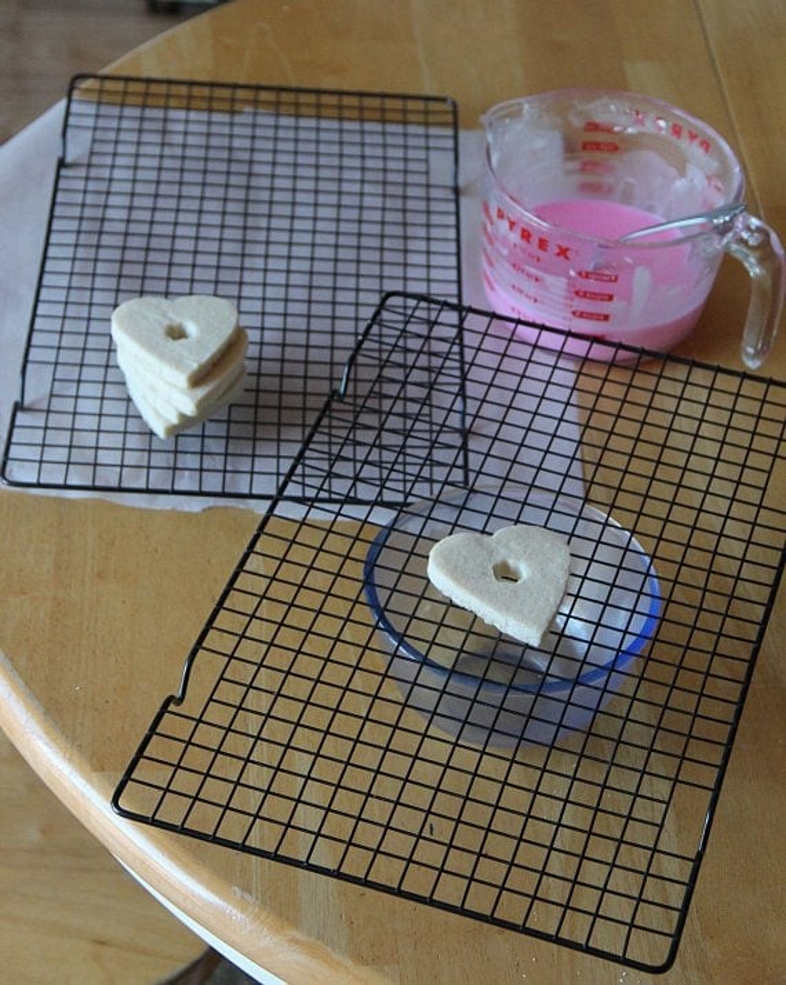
<question>Could you estimate how far the glass measuring cup @ 619,222 is from the camera?</question>
<answer>120.4 centimetres</answer>
<question>Could you estimate how far the stack of heart cookies @ 179,357 is from the camera?</question>
<answer>107.3 centimetres</answer>
<question>Could you estimate how far the heart-shaped cookie @ 505,577 is from the camera?</question>
<answer>94.6 centimetres</answer>
<question>Could you estimate how far the spot at pixel 302,411 is from the camera?</question>
<answer>111.9 centimetres</answer>
